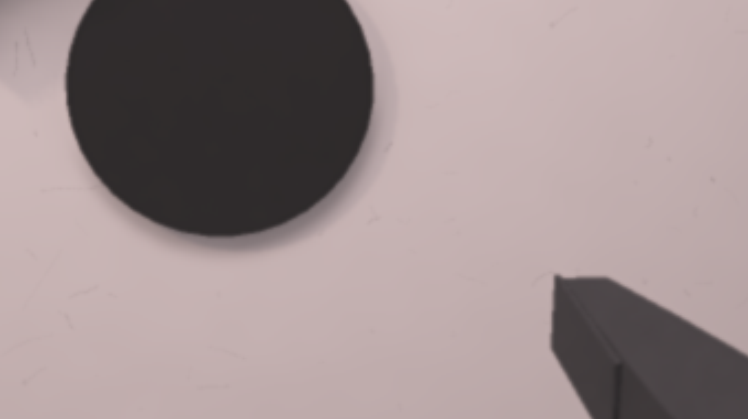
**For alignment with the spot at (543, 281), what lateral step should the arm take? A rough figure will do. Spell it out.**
nine centimetres to the right

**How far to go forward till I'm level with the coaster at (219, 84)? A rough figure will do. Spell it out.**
nineteen centimetres

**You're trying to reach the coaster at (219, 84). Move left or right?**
left

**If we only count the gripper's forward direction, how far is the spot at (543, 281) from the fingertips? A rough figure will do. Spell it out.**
nineteen centimetres

